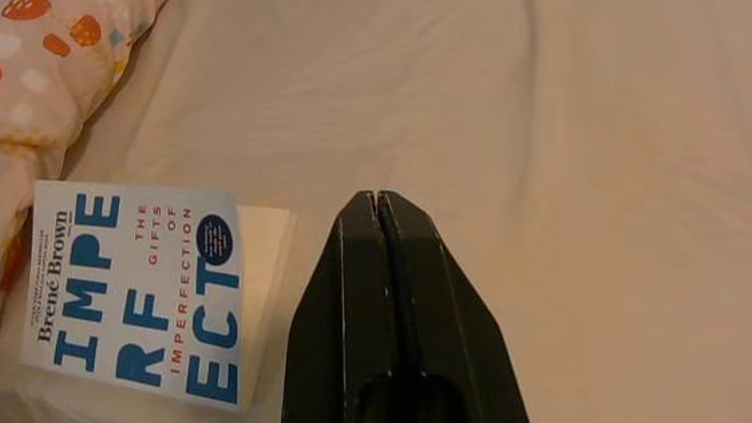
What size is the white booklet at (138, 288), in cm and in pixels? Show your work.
Actual span ≈ 14.1 cm
Opposite edges: (132, 387), (145, 187)
Span in the image = √((145 - 132)² + (387 - 187)²) = 200 px
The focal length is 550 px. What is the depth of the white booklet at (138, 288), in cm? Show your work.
Distance from the camera = focal length × actual span / span in the image = 550 × 14.1 / 200 = 38.8 cm
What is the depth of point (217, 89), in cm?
55.9
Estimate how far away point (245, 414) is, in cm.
35.7
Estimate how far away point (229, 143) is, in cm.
50.8
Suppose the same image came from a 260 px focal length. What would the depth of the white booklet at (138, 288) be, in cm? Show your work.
Distance from the camera = focal length × actual span / span in the image = 260 × 14.1 / 200 = 18.3 cm
